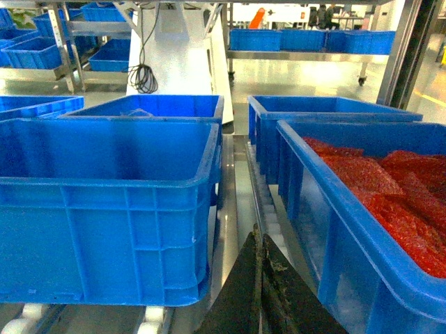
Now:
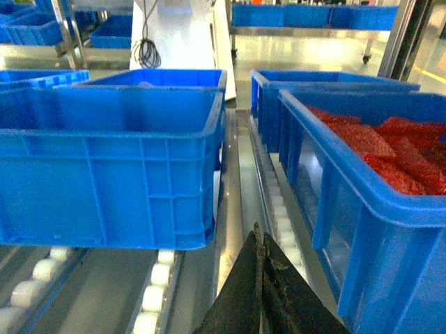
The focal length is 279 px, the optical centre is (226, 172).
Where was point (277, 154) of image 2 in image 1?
[276, 186]
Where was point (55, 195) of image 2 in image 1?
[30, 247]
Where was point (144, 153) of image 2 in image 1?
[129, 203]
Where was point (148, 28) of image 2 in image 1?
[145, 54]
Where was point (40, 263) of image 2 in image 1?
[9, 326]
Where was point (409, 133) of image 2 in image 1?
[415, 168]
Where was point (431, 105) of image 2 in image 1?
[435, 136]
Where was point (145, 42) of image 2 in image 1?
[142, 67]
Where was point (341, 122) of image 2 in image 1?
[343, 155]
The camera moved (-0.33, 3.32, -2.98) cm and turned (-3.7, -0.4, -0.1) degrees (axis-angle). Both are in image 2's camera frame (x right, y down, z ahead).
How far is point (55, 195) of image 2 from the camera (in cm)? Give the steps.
In image 1: (30, 247)
Lens distortion: small
With the camera's turn undone = (30, 247) rotated by (3.7, 0.4, 0.1) degrees = (36, 227)
Parallax in y = 227 - 195 = 32 px
Pixels from centre = 227 - 172 = 55 px
Depth = (focal length × move down - pixels from centre × move ahead) / parallax = (279 × 3.32 - 55 × (-2.98)) / 32 = (926.28 - (-163.9)) / 32 = 1090.18 / 32 = 34.1 cm
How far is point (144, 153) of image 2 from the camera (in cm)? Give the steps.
In image 1: (129, 203)
Lens distortion: small
With the camera's turn undone = (129, 203) rotated by (3.7, 0.4, 0.1) degrees = (132, 185)
Parallax in y = 185 - 153 = 32 px
Pixels from centre = 185 - 172 = 13 px
Depth = (focal length × move down - pixels from centre × move ahead) / parallax = (279 × 3.32 - 13 × (-2.98)) / 32 = (926.28 - (-38.74)) / 32 = 965.02 / 32 = 30.2 cm
